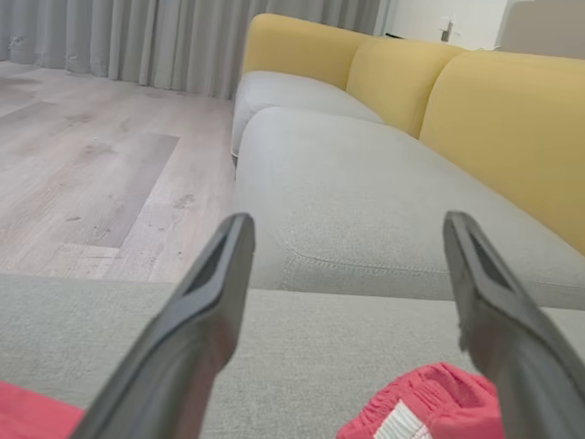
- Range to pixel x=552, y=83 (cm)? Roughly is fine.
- Roughly 99 cm.
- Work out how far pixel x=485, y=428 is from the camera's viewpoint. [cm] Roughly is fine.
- Depth: 19 cm.
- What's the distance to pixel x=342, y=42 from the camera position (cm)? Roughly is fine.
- It's about 261 cm away.
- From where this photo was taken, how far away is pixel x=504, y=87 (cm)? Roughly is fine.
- Roughly 116 cm.
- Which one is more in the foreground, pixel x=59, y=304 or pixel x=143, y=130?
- It's pixel x=59, y=304.
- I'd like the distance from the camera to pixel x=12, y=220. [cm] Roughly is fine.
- It's roughly 125 cm from the lens.
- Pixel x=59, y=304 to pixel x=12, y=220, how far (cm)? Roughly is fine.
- Approximately 103 cm.
